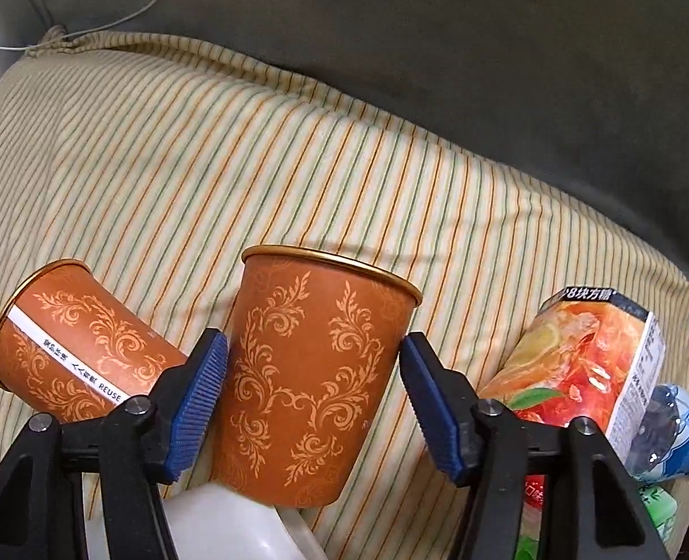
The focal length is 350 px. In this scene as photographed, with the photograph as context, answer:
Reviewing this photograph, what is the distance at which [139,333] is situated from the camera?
0.110 metres

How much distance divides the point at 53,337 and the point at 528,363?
0.175 meters

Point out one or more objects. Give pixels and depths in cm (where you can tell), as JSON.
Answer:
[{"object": "striped cushion", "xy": [194, 162], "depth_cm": 17.2}, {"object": "red juice carton", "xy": [587, 367], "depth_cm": 10.4}, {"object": "small water bottle", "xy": [678, 435]}, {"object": "grey backrest", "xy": [422, 31], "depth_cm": 16.9}, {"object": "green bottle", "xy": [655, 509]}]

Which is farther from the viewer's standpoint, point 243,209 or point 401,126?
point 401,126

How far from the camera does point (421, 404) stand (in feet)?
0.313

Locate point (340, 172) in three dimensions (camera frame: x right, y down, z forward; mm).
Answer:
(-2, -57, 182)

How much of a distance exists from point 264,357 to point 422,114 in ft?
0.642

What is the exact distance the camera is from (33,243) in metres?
0.146

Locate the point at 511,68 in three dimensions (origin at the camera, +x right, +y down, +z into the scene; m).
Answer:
(0.111, -0.130, 0.175)

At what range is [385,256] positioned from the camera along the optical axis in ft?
0.570

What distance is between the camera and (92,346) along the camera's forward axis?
9.5cm

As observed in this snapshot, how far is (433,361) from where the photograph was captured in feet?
0.330

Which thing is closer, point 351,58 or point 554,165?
point 351,58

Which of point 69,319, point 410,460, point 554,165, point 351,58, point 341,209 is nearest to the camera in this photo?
point 69,319

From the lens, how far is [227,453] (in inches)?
3.93

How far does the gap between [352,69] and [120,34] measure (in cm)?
19.3

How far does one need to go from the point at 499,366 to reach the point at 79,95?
1.057 ft

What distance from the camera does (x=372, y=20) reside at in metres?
0.169
